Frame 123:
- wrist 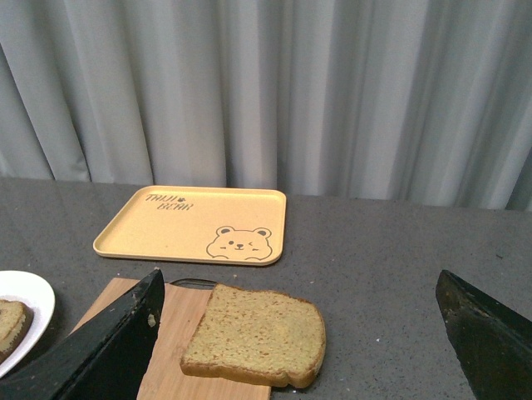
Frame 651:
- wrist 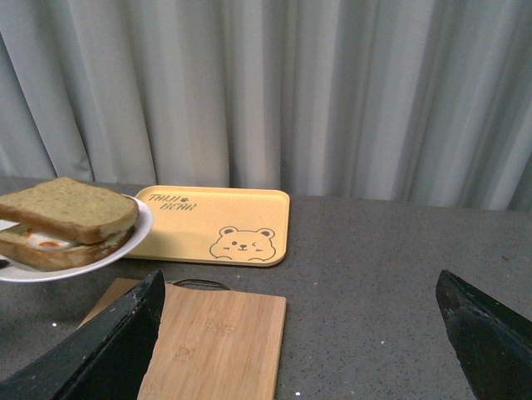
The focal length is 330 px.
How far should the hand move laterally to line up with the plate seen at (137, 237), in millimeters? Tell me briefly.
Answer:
Best guess: 169 mm left.
